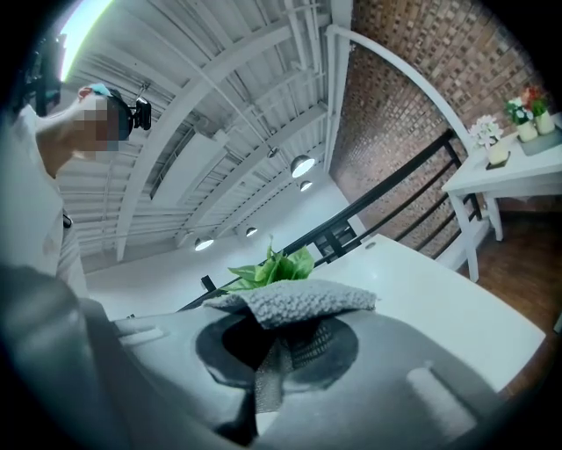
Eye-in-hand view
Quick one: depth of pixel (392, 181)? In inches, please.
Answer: 29.7 inches.
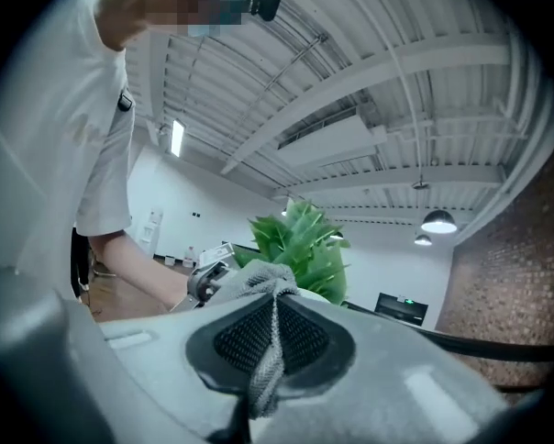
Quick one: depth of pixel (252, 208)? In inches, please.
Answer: 178.6 inches.
